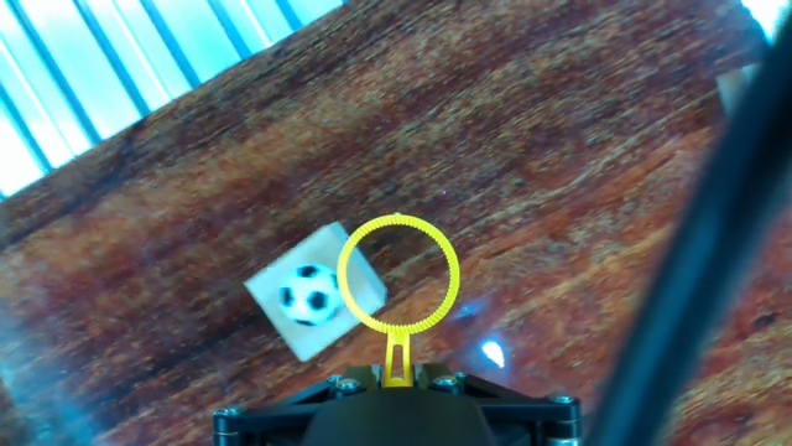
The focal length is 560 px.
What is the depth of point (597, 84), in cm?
38.9
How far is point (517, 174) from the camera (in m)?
0.39
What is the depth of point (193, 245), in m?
0.39
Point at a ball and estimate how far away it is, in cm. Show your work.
Pixel: (309, 295)
Edges: (301, 267), (317, 324)
Apparent size = √((317 - 301)² + (324 - 267)²) = 59 px
Actual size ≈ 3.2 cm
Distance from the camera = focal length × actual size / apparent size = 560 × 3.2 / 59 = 30.4 cm
